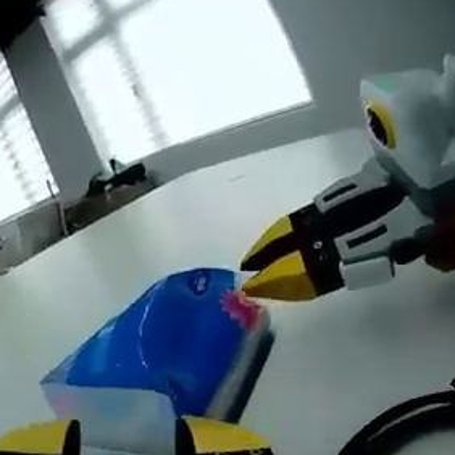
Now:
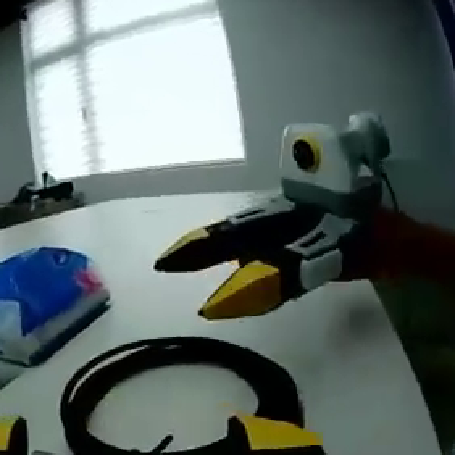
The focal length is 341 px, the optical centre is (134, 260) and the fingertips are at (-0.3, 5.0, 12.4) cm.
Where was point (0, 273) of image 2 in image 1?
[120, 338]
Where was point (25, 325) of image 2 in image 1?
[181, 410]
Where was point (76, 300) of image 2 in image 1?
[239, 346]
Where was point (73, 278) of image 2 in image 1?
[223, 309]
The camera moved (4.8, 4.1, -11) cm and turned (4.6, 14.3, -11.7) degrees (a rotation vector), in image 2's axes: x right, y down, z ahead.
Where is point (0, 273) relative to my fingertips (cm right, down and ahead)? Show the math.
Match in image 1: (120, 338)
Lens distortion: small
With the camera's turn undone = (120, 338) rotated by (-4.6, -14.3, 11.7) degrees = (11, 358)
Shift in y = 358 - 273 = 85 px
Pixels from centre = 358 - 260 = 98 px
Depth = (focal length × move down - pixels from centre × move ahead) / shift = (341 × 4.1 - 98 × (-11)) / 85 = (1398.1 - (-1078)) / 85 = 2476.1 / 85 = 29.1 cm
Right of the camera ≈ -12.1 cm
Down from the camera ≈ 1.2 cm
Offset = (right, down, depth) - fingertips = (-12.1, 1.2, 29.1) - (-0.3, 5.0, 12.4) = (-11.8, -3.8, 16.7) cm
Would the fingertips close on that exact spot? no
